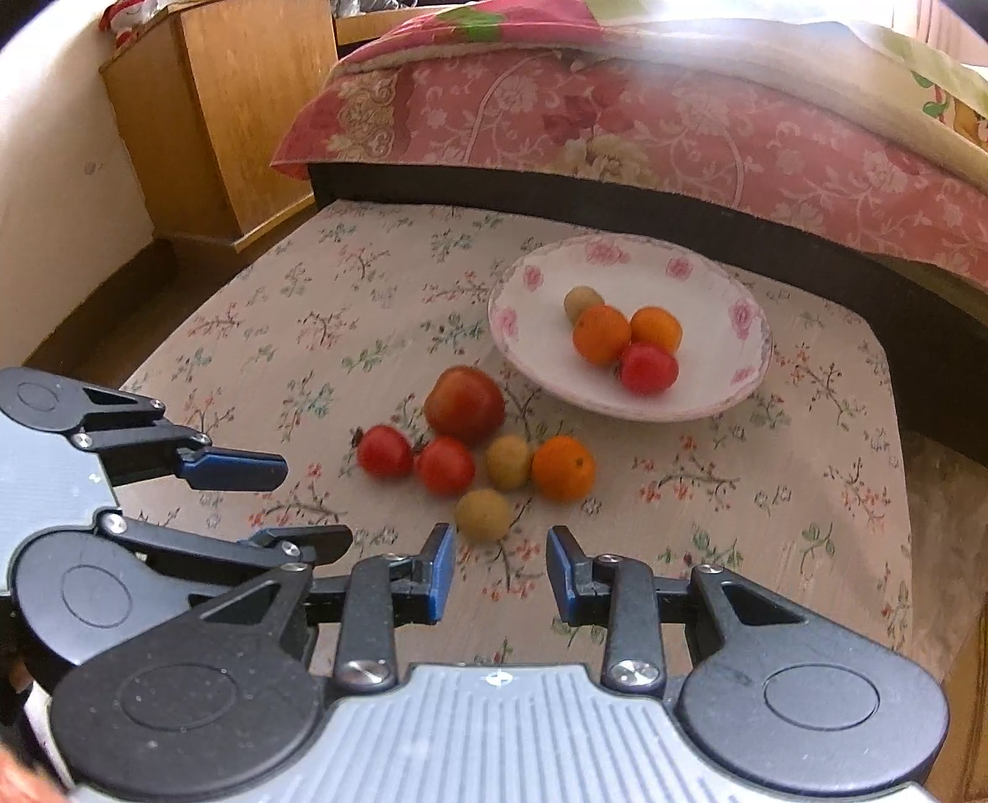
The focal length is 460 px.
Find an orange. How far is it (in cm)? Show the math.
Pixel: (564, 469)
Opposite edges: (563, 436), (563, 501)
Size in the image = 501 - 436 = 65 px
Actual size ≈ 3.2 cm
Distance from the camera = focal length · actual size / size in the image = 460 · 3.2 / 65 = 22.6 cm
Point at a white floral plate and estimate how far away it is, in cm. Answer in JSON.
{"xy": [725, 349], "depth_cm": 27.6}
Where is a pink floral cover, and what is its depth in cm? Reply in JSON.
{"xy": [509, 101], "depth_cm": 34.0}
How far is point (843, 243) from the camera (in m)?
0.277
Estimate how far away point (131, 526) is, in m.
0.094
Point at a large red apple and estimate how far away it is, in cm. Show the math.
Pixel: (464, 405)
Opposite edges: (433, 387), (500, 426)
Size in the image = √((500 - 433)² + (426 - 387)²) = 78 px
Actual size ≈ 4.1 cm
Distance from the camera = focal length · actual size / size in the image = 460 · 4.1 / 78 = 24.2 cm
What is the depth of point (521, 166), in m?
0.372
